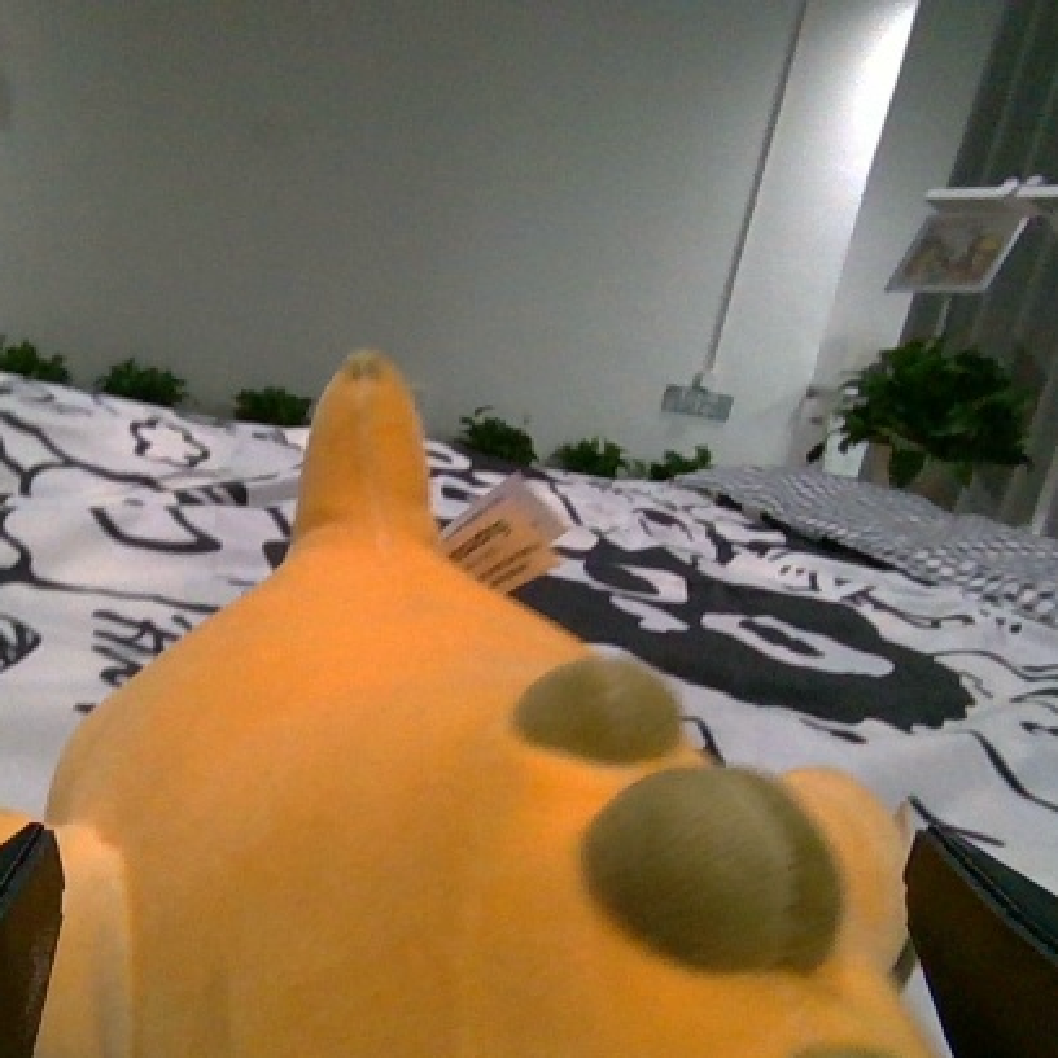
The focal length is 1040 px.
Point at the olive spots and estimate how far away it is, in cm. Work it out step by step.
Location: (717, 869)
Opposite edges: (584, 871), (836, 871)
Apparent size = 836 - 584 = 252 px
Physical size ≈ 2.0 cm
Depth = focal length · physical size / apparent size = 1040 · 2.0 / 252 = 8.3 cm
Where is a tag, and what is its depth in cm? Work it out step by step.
Location: (501, 530)
Opposite edges: (480, 499), (543, 575)
Apparent size = √((543 - 480)² + (575 - 499)²) = 99 px
Physical size ≈ 2.5 cm
Depth = focal length · physical size / apparent size = 1040 · 2.5 / 99 = 26.3 cm
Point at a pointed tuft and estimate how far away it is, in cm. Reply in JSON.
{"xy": [366, 444], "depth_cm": 23.8}
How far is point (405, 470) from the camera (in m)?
0.240
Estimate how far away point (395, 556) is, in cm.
22.4
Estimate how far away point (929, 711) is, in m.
0.590
